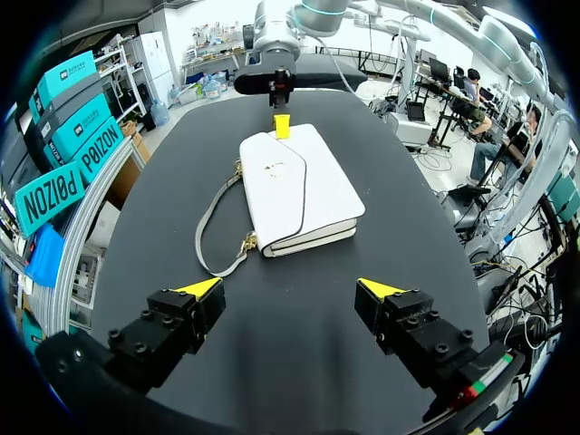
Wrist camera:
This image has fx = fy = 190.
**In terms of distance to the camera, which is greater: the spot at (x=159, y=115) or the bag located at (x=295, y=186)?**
The spot at (x=159, y=115).

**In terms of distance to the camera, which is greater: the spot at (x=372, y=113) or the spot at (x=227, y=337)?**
The spot at (x=372, y=113).

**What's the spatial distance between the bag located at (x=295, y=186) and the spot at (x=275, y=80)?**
Approx. 0.204 m.

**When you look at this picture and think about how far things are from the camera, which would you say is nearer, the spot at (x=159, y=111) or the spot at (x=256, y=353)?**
The spot at (x=256, y=353).

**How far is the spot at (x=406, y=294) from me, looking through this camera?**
Approx. 0.073 m.

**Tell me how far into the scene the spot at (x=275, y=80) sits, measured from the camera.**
Approx. 0.275 m.

